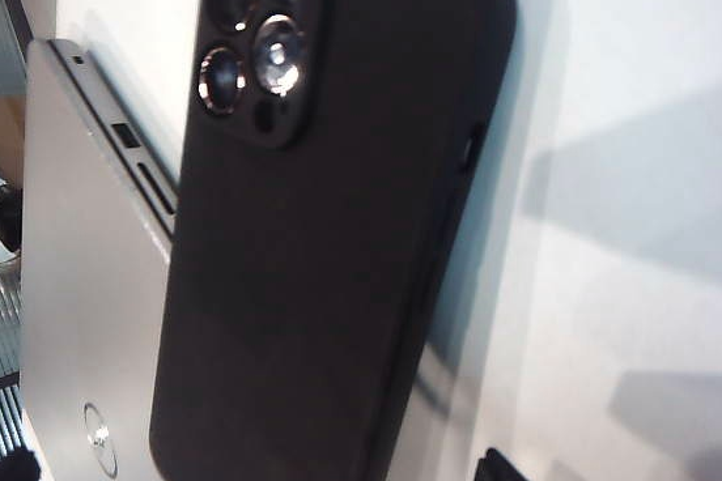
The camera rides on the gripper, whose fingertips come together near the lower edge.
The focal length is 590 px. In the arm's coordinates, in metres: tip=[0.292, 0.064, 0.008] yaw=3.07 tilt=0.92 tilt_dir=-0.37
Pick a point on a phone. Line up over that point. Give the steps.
Phone: pixel (352, 50)
Going straight down, the gripper lands at: (477, 365)
Offset right in the image ≈ -0.027 m
Offset up in the image ≈ 0.064 m
Image right, in the arm's axes = (cos(yaw), sin(yaw)) = (cos(3.07), sin(3.07)) = (-0.997, 0.072)
Image up, in the arm's axes = (-sin(yaw), cos(yaw)) = (-0.072, -0.997)
Move = offset right × image right + offset up × image up = -0.027 × (-0.997, 0.072) + 0.064 × (-0.072, -0.997) = (0.022, -0.066) m
Goal = tip + move = (0.292, 0.064) + (0.022, -0.066) = (0.314, -0.002) m
Length of the move = √(0.022² + (-0.066)²) = 0.070 m
Already lined up (within 0.02 m)? 0.070 ≥ 0.02, so no
